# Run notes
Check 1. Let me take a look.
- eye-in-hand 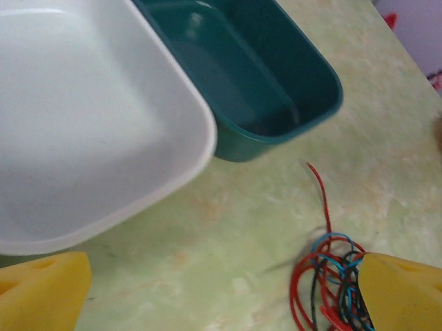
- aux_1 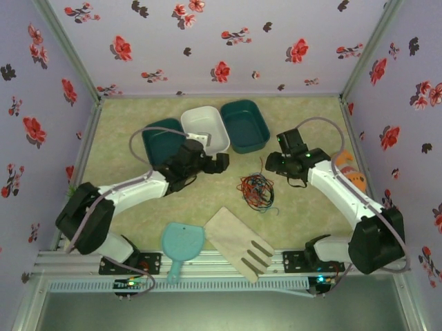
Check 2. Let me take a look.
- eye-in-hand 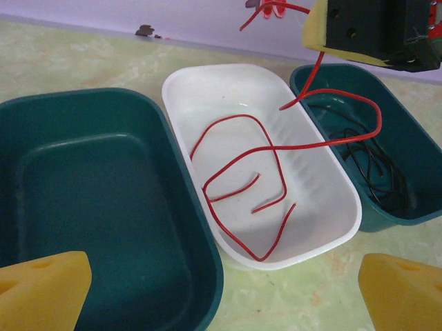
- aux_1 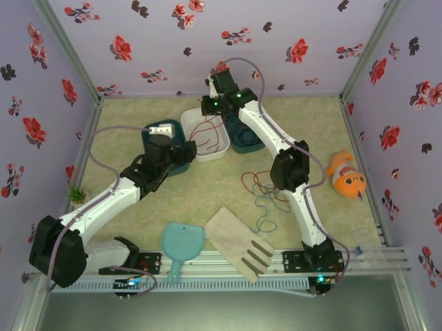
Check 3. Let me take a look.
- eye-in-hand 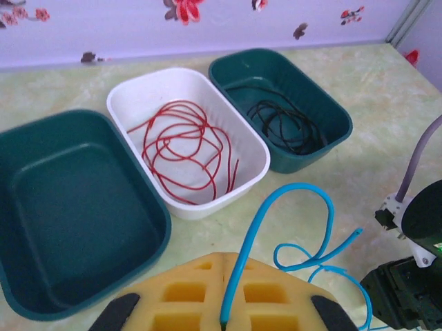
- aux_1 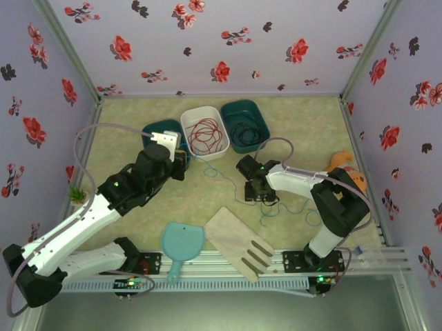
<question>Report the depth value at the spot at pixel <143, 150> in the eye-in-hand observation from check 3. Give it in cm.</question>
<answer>41.9</answer>
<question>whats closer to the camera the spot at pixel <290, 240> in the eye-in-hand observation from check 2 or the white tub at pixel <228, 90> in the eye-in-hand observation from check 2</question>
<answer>spot at pixel <290, 240> in the eye-in-hand observation from check 2</answer>
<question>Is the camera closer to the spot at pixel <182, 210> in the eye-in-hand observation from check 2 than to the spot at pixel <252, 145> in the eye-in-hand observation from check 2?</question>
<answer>yes</answer>
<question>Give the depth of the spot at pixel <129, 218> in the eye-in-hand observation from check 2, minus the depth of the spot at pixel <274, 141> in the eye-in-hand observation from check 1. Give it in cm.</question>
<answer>6.0</answer>
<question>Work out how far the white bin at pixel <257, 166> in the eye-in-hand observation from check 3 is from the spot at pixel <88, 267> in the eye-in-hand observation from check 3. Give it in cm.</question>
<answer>25.0</answer>
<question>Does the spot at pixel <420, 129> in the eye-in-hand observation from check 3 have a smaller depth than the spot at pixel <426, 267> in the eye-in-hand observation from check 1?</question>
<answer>no</answer>
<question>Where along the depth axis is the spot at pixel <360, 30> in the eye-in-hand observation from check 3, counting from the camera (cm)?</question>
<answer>71.4</answer>
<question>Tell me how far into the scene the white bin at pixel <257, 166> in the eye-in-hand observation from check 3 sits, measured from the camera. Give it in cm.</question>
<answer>38.7</answer>
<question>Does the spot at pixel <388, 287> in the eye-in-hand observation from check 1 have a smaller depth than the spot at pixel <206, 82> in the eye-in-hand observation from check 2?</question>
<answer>yes</answer>
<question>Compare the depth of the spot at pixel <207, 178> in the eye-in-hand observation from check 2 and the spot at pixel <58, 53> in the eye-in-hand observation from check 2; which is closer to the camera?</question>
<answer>spot at pixel <207, 178> in the eye-in-hand observation from check 2</answer>
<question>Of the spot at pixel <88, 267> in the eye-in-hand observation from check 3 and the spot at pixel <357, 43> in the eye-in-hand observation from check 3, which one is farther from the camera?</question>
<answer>spot at pixel <357, 43> in the eye-in-hand observation from check 3</answer>
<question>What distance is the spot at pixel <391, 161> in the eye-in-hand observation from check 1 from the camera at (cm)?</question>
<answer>36.5</answer>
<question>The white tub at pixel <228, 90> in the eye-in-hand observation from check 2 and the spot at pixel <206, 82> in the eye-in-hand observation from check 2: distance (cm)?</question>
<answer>3.9</answer>
